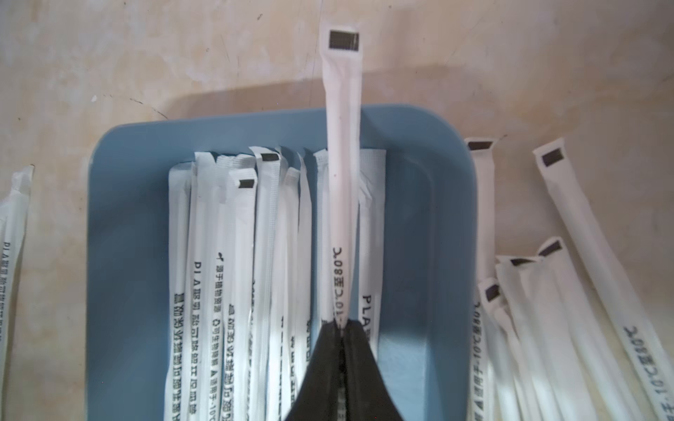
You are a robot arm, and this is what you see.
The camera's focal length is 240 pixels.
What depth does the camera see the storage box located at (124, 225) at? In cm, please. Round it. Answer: About 14 cm
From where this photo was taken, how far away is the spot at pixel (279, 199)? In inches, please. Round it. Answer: About 5 in
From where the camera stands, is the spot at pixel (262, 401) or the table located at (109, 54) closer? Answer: The spot at pixel (262, 401)
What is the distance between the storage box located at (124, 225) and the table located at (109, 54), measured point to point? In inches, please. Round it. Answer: About 6 in
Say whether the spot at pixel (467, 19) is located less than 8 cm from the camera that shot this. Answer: Nope
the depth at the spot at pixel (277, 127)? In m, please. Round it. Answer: About 0.11 m
